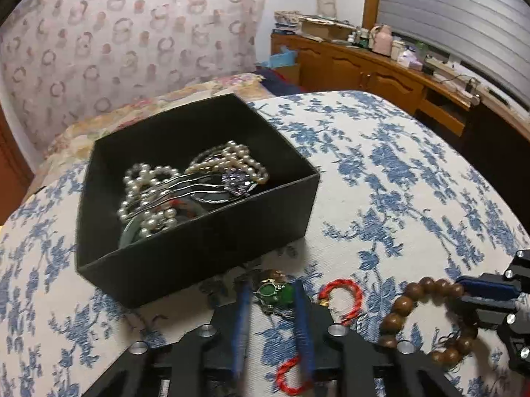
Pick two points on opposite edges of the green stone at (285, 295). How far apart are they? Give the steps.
True size ≈ 1.4 cm
Endpoints: (285, 283), (285, 307)
Apparent size = 307 - 283 = 24 px
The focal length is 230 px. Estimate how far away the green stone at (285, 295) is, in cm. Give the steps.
Depth = focal length · true size / apparent size = 230 · 1.4 / 24 = 13.4 cm
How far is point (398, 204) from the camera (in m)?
0.178
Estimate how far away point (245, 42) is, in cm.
150.2
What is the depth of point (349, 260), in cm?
14.6
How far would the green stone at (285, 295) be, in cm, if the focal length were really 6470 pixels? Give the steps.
Depth = focal length · true size / apparent size = 6470 · 1.4 / 24 = 377.4 cm
